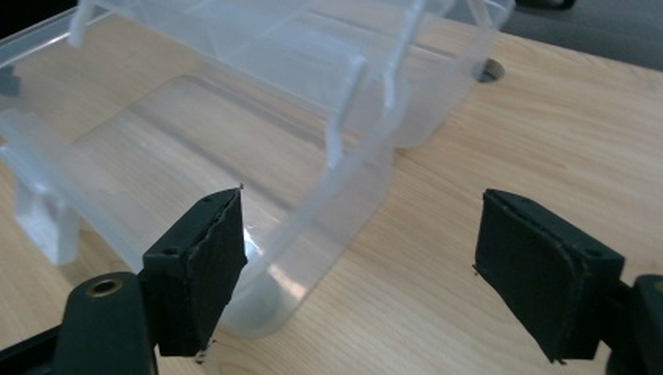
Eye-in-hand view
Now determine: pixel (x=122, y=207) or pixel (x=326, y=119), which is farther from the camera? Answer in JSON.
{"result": "pixel (x=326, y=119)"}
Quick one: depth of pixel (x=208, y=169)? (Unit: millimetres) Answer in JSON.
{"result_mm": 318}
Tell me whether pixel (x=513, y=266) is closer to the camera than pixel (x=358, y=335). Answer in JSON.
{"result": true}
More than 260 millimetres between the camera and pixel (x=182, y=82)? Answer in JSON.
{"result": true}
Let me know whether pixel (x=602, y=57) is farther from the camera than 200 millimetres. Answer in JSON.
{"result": true}
